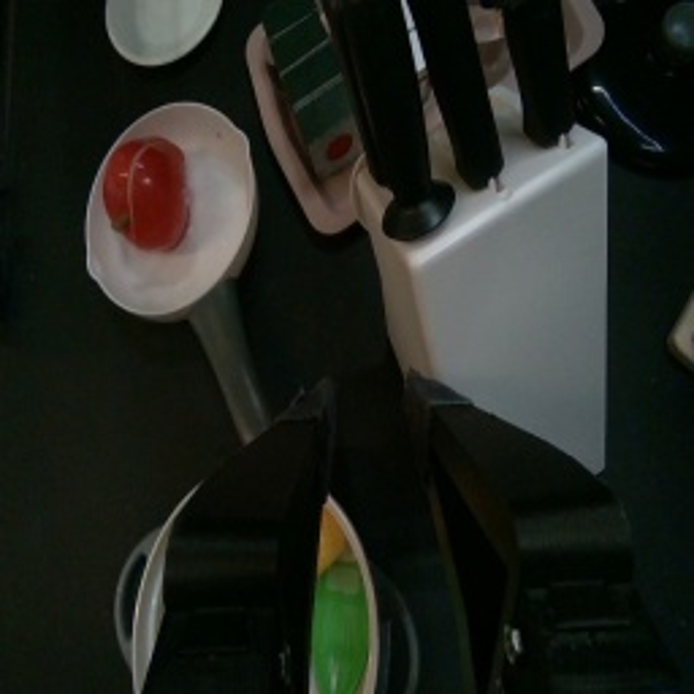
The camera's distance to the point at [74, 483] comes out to 10.8 inches.
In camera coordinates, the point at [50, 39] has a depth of 14.8 inches.
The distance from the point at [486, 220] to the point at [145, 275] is 9.6 inches.
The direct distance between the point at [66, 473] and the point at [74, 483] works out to 0.3 inches.
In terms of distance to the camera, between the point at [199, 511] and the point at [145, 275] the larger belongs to the point at [145, 275].
